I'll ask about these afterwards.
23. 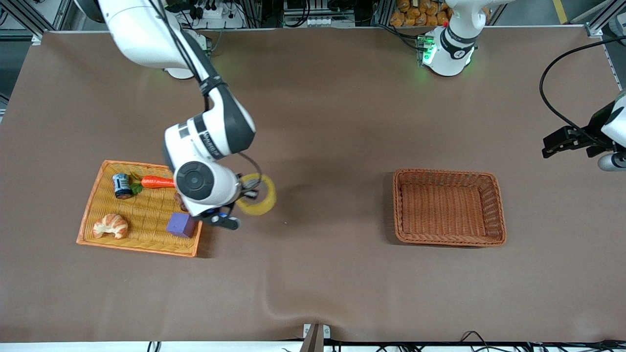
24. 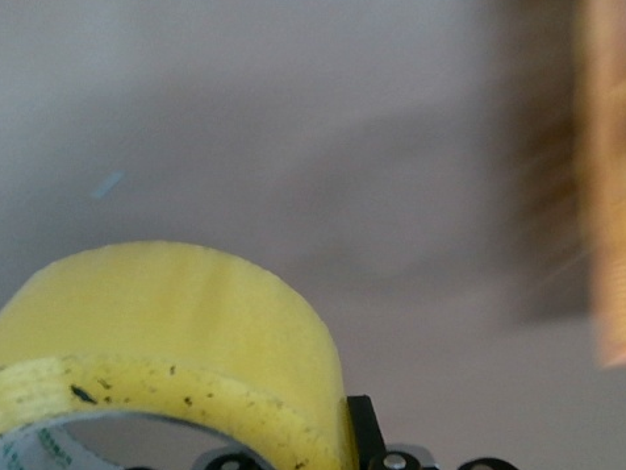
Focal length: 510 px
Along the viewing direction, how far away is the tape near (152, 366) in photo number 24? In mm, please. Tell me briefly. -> I'd estimate 99 mm.
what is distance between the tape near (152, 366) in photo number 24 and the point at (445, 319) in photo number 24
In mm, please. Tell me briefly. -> About 261 mm apart.
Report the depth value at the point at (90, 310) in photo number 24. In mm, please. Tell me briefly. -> Depth: 110 mm.
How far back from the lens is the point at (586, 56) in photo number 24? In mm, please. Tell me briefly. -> About 264 mm from the camera.
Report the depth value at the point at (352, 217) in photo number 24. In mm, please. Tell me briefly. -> 306 mm.
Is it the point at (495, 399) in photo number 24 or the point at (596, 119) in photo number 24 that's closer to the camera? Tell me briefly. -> Should be the point at (596, 119) in photo number 24.
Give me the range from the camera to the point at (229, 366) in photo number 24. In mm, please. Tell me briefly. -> It's about 104 mm away.
